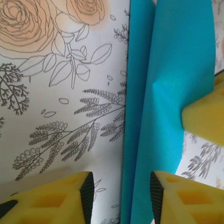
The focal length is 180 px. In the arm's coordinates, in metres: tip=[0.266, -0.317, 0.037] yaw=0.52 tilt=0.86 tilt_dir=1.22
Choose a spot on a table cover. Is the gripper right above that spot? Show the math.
Table cover: pixel (38, 117)
Spot straight below the gripper: (98, 171)
Gap right in the picture ≈ -0.034 m
Gap up in the picture ≈ 0.032 m
Picture right, in the arm's axes = (cos(yaw), sin(yaw)) = (cos(0.52), sin(0.52)) = (0.868, 0.497)
Picture up, in the arm's axes = (-sin(yaw), cos(yaw)) = (-0.497, 0.868)
Move = gap right × picture right + gap up × picture up = -0.034 × (0.868, 0.497) + 0.032 × (-0.497, 0.868) = (-0.045, 0.011) m
Target = tip + move = (0.266, -0.317) + (-0.045, 0.011) = (0.221, -0.306) m
Length of the move = √((-0.045)² + 0.011²) = 0.046 m
Lined up (within 0.02 m)? 0.046 ≥ 0.02, so no
